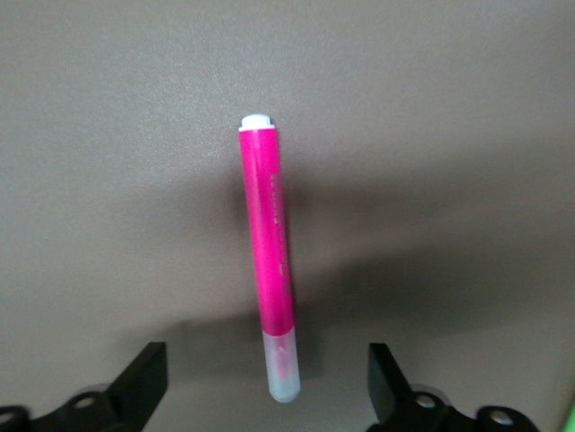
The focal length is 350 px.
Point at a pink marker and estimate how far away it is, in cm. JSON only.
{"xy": [258, 137], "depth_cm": 13.8}
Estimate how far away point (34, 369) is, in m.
0.170
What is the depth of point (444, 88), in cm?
14.6
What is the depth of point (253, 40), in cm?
13.9
